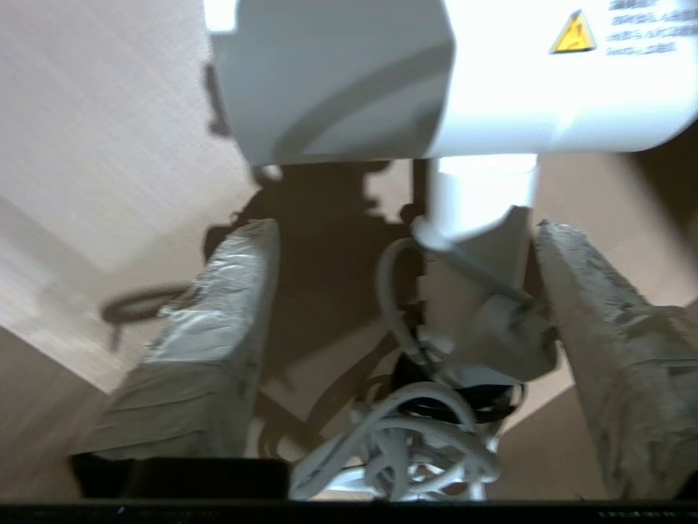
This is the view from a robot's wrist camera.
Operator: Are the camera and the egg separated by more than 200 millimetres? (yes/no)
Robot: no egg visible
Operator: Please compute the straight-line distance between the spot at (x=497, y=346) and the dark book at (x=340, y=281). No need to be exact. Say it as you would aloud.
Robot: can't see any dark book
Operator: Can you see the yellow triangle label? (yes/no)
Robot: yes
